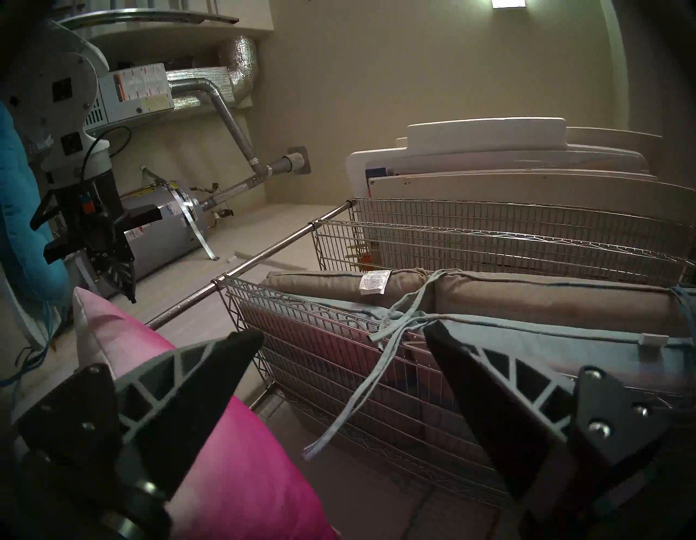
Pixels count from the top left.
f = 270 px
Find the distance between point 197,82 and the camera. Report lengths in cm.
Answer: Looks like 183.7 centimetres.
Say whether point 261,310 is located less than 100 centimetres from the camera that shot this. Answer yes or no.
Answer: yes
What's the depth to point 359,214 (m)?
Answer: Somewhere near 1.109 metres.
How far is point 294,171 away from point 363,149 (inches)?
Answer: That's roughly 36.0 inches.
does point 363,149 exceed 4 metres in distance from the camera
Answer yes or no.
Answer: no
